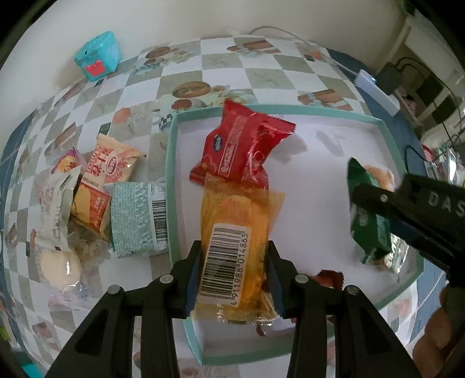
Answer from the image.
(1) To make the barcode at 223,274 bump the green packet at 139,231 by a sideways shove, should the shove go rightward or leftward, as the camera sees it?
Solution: leftward
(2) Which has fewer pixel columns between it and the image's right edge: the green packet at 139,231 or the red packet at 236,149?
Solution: the red packet
